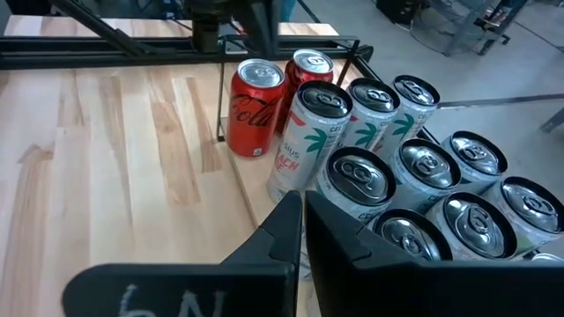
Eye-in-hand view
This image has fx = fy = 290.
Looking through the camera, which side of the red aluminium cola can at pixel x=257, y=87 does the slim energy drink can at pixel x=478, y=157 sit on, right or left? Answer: right
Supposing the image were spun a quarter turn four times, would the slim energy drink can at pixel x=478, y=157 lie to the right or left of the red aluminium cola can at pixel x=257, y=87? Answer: right
